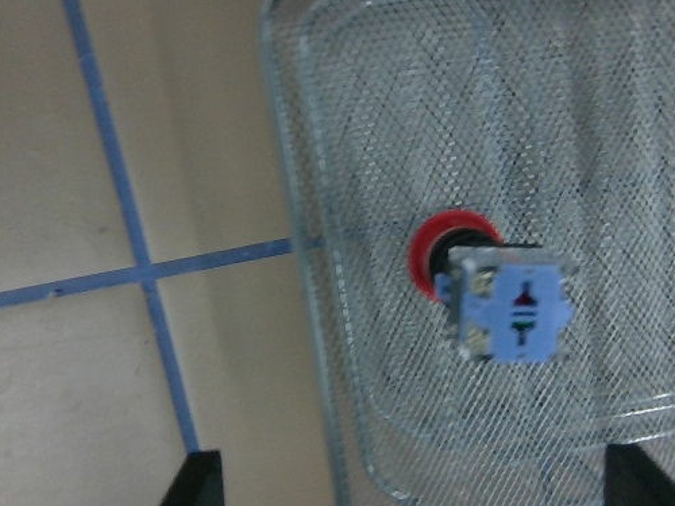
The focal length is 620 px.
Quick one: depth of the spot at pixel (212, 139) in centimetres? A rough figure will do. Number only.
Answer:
39
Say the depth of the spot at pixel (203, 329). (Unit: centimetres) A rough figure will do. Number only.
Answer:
42
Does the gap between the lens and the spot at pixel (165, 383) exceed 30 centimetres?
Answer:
yes
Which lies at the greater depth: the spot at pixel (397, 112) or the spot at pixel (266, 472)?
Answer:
spot at pixel (266, 472)
